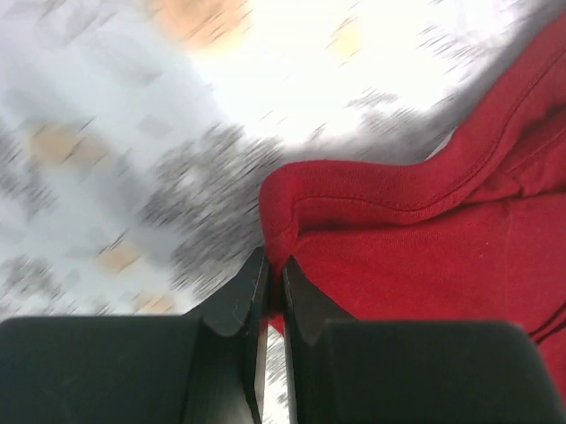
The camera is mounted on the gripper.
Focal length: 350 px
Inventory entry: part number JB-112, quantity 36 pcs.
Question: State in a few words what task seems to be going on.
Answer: Gripping or folding fabric

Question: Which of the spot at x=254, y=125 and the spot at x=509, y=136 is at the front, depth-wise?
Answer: the spot at x=254, y=125

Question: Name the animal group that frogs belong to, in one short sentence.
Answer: Frogs are amphibians.

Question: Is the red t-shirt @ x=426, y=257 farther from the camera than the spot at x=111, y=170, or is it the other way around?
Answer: the red t-shirt @ x=426, y=257

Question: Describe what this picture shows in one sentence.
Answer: A black two-fingered gripper is at the edge of a red piece of fabric with a stitched hem, lying on a pale surface with grey and beige markings.

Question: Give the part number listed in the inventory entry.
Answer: JB-112

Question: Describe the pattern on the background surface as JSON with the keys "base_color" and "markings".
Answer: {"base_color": "white", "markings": "grey patches, clusters of short grey dashes and beige spots"}

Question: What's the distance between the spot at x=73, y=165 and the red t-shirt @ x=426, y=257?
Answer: 149 mm

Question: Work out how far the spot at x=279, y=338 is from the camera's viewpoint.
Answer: 172 mm

